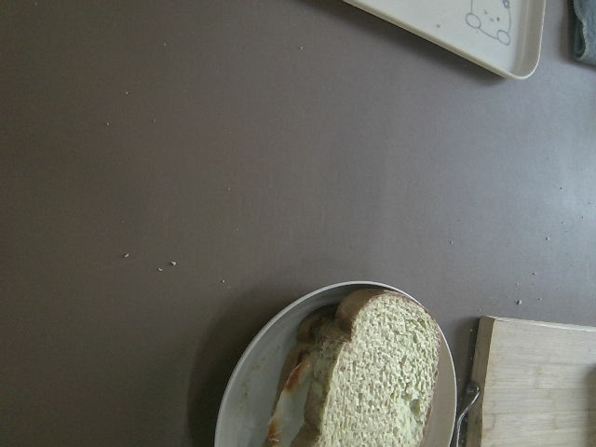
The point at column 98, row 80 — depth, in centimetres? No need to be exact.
Its depth is about 25 centimetres.

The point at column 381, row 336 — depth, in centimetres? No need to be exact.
Its depth is about 29 centimetres.

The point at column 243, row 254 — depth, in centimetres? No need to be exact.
Its depth is about 29 centimetres.

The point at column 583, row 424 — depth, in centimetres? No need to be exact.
Its depth is about 45 centimetres.

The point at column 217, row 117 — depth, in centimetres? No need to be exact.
Its depth is about 28 centimetres.

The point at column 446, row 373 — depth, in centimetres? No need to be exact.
Its depth is about 35 centimetres.

